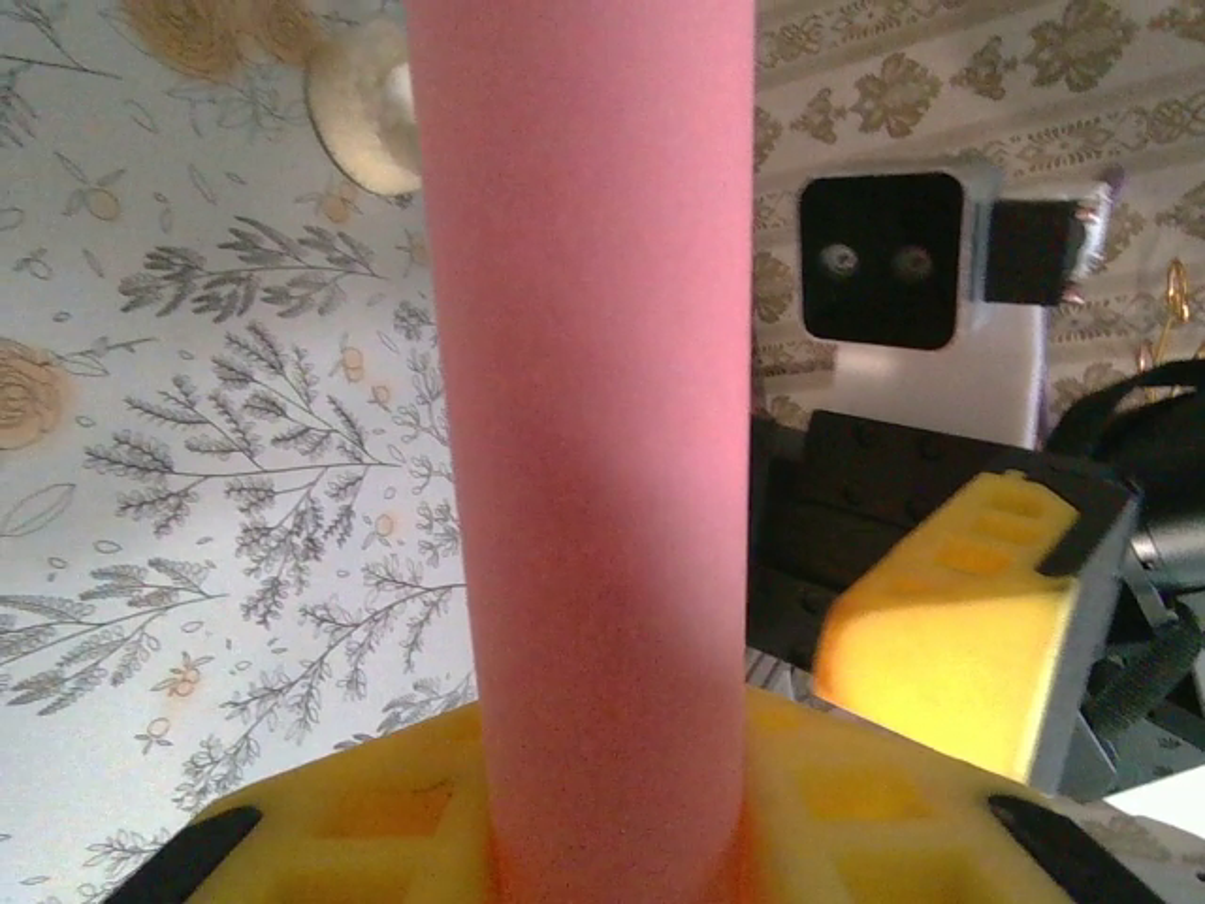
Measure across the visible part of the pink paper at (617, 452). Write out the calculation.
Physical span ≈ 2.1 cm
Endpoints: (454, 452), (746, 452)
Apparent span = 746 - 454 = 292 px
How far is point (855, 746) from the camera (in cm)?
7.2
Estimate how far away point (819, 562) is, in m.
0.189
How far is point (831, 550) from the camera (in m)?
0.187
